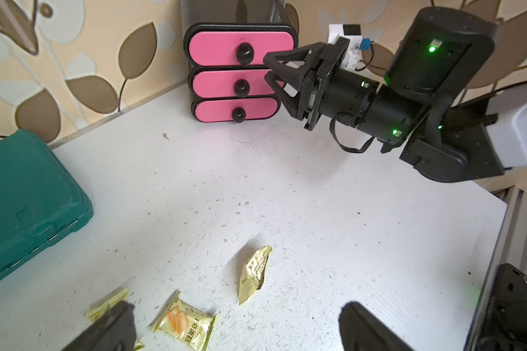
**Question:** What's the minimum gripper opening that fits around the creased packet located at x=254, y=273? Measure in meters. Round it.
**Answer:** approximately 0.04 m

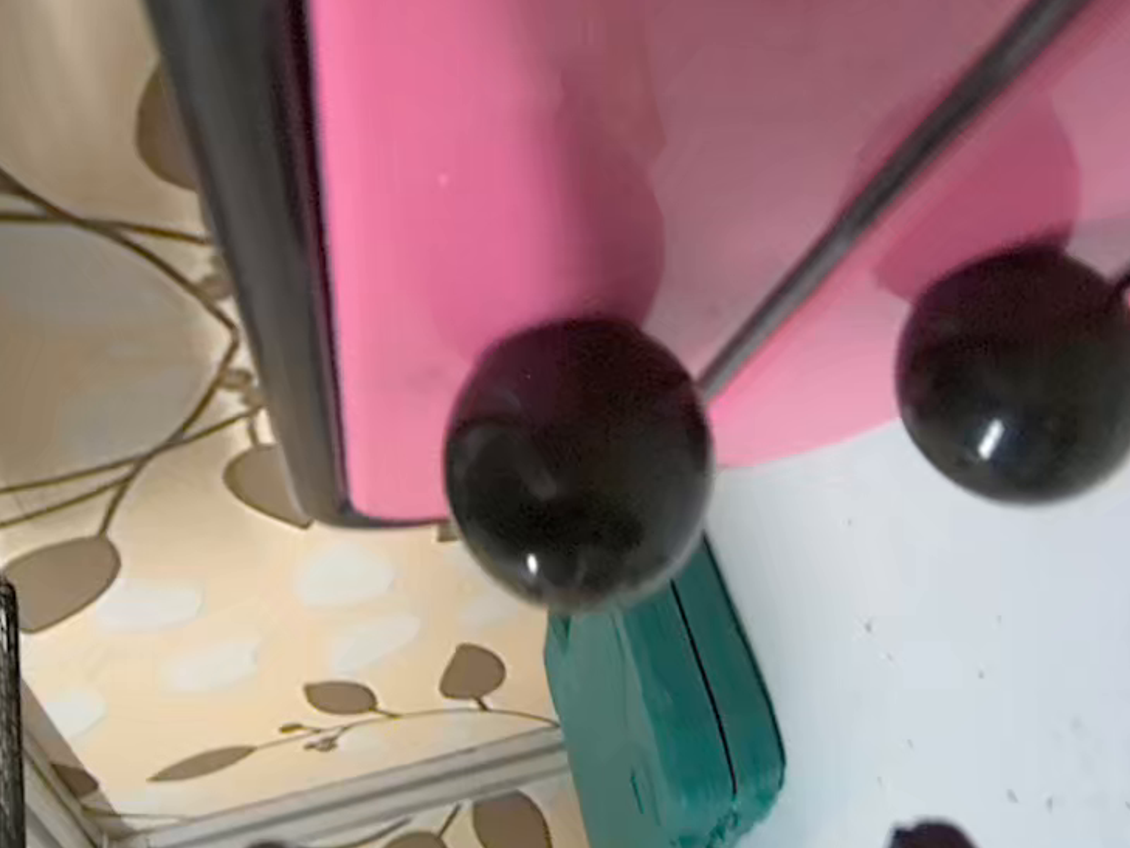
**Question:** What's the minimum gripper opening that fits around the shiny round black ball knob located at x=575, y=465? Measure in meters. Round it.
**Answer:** approximately 0.03 m

